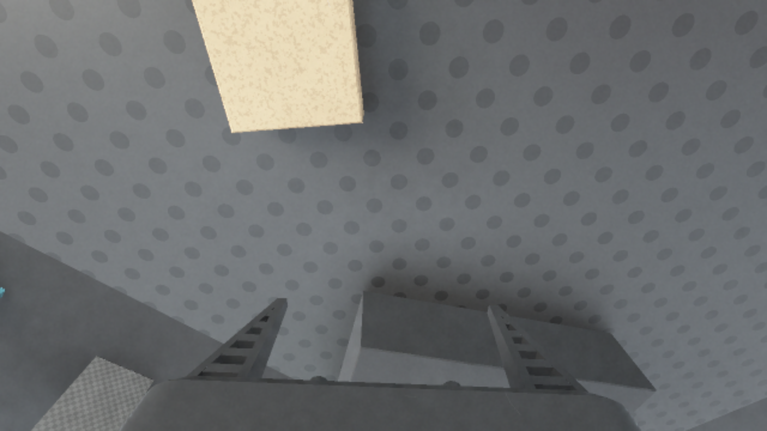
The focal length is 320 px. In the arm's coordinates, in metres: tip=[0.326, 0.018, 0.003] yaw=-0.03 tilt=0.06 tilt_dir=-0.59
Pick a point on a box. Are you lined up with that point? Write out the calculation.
Box: pixel (471, 351)
Where the gripper would land: (383, 214)
Error right in the image ≈ 0.059 m
Error up in the image ≈ -0.080 m
Image right, in the arm's axes = (cos(yaw), sin(yaw)) = (cos(-0.03), sin(-0.03)) = (1.000, -0.030)
Image up, in the arm's axes = (-sin(yaw), cos(yaw)) = (0.030, 1.000)
Move = error right × image right + error up × image up = 0.059 × (1.000, -0.030) + (-0.080) × (0.030, 1.000) = (0.057, -0.082) m
Goal = tip + move = (0.326, 0.018) + (0.057, -0.082) = (0.383, -0.064) m
Distance to move = √(0.057² + (-0.082)²) = 0.100 m
Lined up (within 0.02 m)? 0.100 ≥ 0.02, so no
